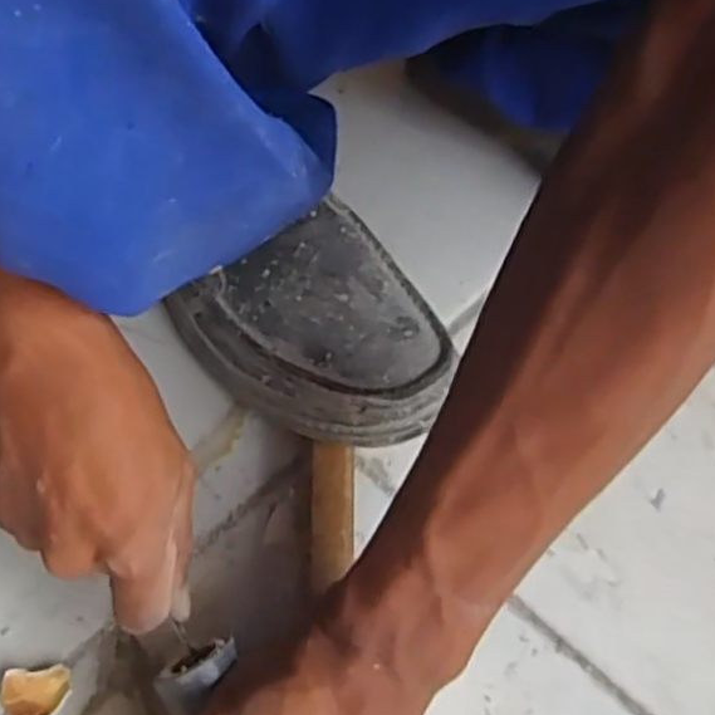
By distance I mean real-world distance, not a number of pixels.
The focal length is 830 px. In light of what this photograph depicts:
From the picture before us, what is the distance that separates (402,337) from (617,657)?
6.52 inches

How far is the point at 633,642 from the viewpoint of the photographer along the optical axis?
38.0cm

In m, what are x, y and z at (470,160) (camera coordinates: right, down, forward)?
(0.065, -0.119, 0.528)

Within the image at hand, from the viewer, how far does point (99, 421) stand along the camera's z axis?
0.900 ft

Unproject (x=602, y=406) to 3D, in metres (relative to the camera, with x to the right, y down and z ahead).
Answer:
(0.067, 0.014, 0.250)

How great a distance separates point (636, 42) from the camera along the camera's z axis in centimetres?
24.3

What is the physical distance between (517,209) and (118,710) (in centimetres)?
34.8

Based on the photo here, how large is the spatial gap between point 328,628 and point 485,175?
1.047 feet

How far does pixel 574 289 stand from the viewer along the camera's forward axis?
0.25 meters

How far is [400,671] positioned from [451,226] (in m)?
0.30

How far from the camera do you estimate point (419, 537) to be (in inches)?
10.85

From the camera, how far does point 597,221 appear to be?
24.3 centimetres

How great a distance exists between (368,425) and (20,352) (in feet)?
0.54

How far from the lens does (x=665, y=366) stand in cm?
24.3

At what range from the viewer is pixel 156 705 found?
33.9cm

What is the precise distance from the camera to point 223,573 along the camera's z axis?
37.9 cm

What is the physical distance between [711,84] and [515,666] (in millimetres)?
249

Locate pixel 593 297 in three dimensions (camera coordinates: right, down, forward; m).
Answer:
(0.063, -0.016, 0.244)
